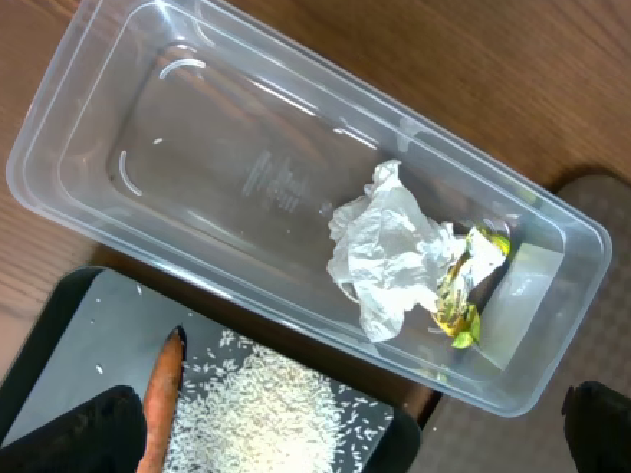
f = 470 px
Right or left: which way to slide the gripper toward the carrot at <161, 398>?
Left.
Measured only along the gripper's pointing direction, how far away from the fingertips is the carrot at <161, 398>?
~0.172 metres.
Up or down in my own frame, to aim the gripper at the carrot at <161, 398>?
Down.
